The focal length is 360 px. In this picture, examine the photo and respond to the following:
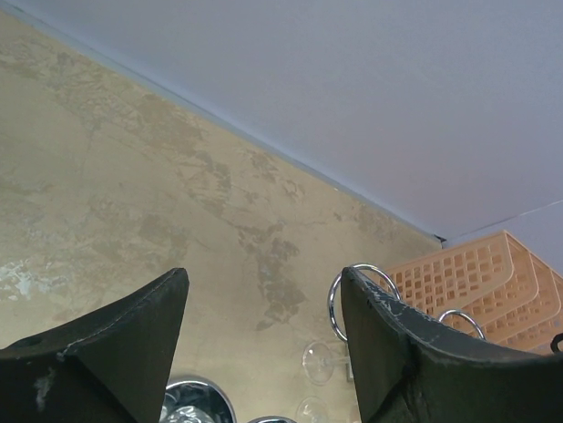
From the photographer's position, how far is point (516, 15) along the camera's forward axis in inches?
18.69

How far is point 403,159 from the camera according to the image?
2.444 ft

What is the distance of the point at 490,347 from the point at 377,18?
0.53 metres

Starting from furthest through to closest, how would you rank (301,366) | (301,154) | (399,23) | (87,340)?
1. (301,154)
2. (301,366)
3. (399,23)
4. (87,340)

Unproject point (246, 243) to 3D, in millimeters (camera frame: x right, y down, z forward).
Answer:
(-58, 53, 586)

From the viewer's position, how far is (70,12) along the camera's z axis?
0.52 metres

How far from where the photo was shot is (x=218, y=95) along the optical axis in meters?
0.64

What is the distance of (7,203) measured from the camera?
15.93 inches

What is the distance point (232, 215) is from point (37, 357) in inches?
21.08

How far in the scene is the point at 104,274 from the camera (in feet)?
1.44

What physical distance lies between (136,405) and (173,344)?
0.03 m

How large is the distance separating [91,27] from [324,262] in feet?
1.80

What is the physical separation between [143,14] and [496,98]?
578 mm

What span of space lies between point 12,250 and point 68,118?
19.5cm

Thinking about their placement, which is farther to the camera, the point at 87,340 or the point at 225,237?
the point at 225,237

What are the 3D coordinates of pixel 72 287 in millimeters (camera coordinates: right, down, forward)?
(-245, 89, 412)

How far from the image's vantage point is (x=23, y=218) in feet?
1.34

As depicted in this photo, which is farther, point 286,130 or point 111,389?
point 286,130

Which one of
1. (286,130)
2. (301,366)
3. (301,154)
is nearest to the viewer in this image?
(301,366)

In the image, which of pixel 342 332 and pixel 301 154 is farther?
pixel 301 154

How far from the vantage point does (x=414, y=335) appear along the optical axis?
0.256 ft

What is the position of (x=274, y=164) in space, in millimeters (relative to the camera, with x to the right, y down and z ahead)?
(-13, -92, 699)

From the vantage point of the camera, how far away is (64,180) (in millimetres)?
451
